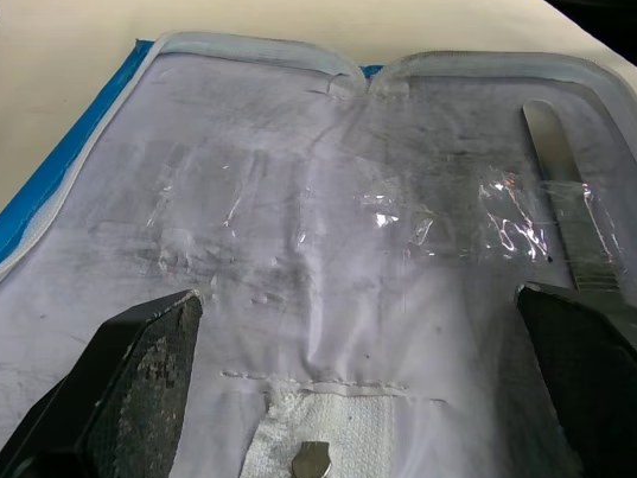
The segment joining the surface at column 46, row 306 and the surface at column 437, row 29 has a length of 8 inches.
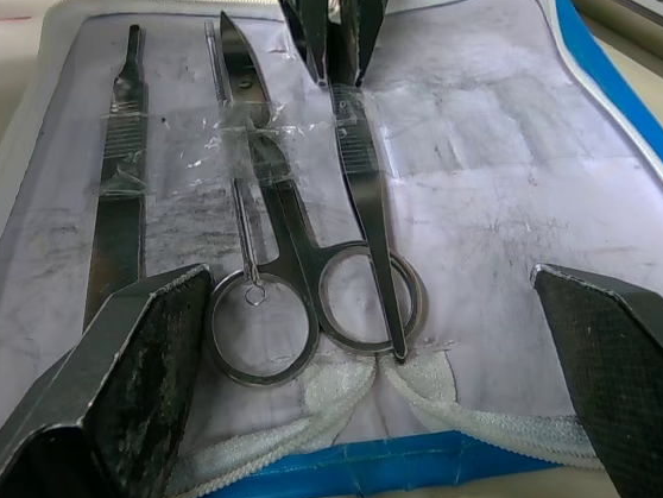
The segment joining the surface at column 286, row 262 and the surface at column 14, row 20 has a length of 6 inches.
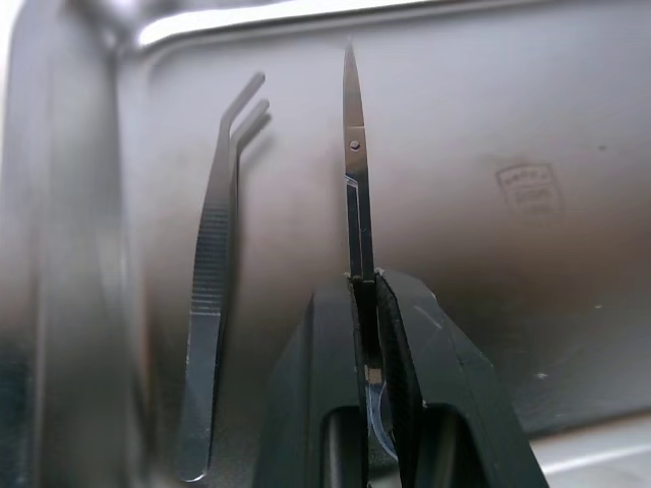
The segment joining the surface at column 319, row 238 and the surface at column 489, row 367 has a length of 3 inches.
